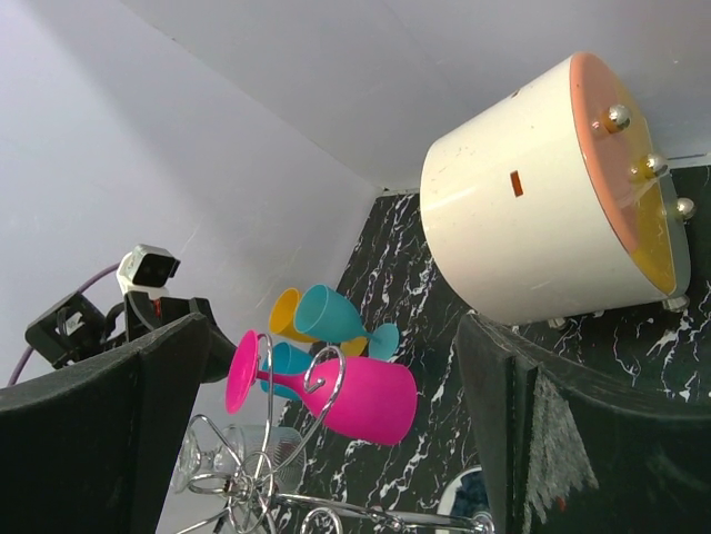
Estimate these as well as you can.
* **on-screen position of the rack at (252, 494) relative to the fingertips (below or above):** below
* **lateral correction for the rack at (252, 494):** left
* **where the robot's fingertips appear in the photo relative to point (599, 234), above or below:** below
